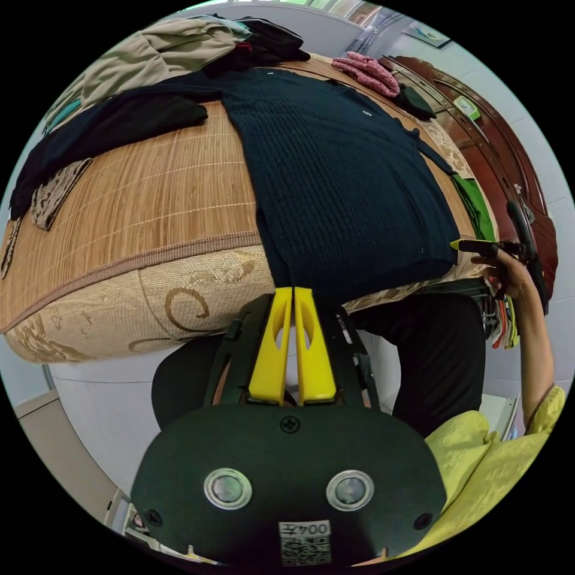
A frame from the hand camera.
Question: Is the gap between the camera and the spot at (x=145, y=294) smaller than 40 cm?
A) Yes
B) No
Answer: A)

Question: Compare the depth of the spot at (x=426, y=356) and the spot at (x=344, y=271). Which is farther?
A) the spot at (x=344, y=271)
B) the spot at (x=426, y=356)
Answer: B)

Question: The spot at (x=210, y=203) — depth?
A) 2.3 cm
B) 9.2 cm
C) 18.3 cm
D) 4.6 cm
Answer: C)

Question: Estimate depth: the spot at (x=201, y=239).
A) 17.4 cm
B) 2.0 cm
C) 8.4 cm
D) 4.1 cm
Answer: A)

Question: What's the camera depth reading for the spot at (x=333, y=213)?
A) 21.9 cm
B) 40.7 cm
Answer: A)

